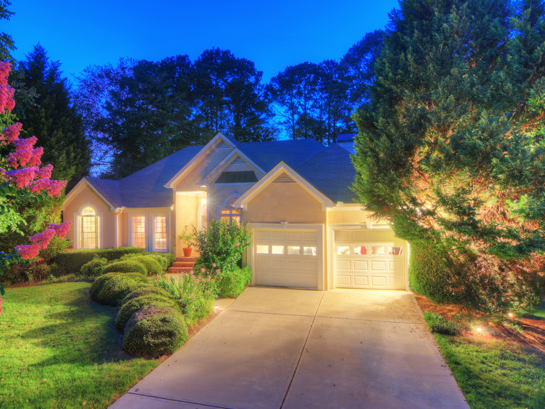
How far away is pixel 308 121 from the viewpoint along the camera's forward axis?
3505 centimetres

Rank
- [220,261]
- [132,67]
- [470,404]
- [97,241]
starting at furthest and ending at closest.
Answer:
[132,67], [97,241], [220,261], [470,404]

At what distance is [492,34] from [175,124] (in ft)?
93.2

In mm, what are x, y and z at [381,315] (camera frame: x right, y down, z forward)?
(3253, 3310, 9296)

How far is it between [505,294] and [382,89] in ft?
22.5

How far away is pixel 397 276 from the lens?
11990 millimetres

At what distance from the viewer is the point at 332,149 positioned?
651 inches

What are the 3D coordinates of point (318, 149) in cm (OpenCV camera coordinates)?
(275, -329, 1868)

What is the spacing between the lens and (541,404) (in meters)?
5.00

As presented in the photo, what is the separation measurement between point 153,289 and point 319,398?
637cm

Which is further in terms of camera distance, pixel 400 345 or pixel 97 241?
pixel 97 241

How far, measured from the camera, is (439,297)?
897 cm

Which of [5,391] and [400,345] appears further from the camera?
[400,345]

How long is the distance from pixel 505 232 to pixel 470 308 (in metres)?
2.26

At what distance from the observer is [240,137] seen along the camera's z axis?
114 ft

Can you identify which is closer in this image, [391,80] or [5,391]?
[5,391]

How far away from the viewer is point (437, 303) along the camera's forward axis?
29.9 ft

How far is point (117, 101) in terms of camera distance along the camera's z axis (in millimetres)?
31929

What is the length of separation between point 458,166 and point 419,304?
16.1ft

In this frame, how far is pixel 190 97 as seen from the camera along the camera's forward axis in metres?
37.1

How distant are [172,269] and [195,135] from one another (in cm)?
2019

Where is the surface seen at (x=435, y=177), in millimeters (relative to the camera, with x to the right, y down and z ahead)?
(4485, -751, 8590)

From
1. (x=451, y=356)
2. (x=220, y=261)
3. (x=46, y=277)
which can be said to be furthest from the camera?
(x=46, y=277)
